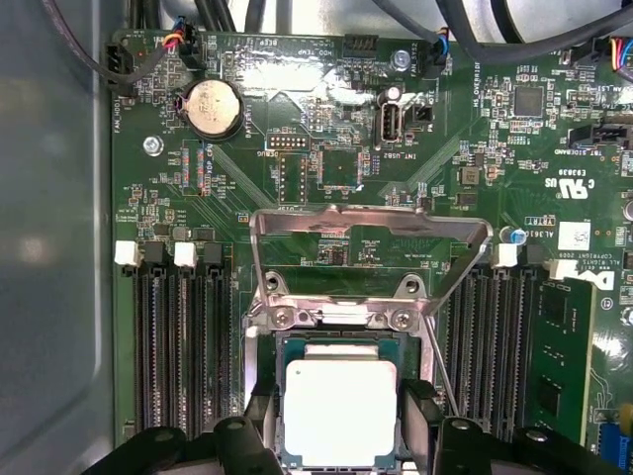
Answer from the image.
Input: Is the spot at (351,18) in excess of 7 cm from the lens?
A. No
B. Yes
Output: B.
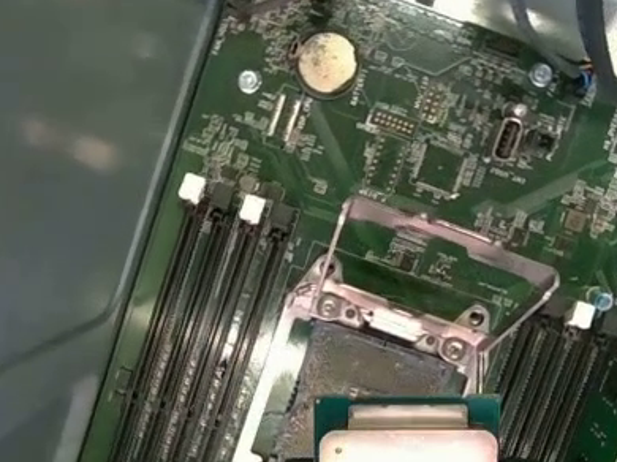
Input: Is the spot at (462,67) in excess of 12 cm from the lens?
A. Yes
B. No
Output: A.
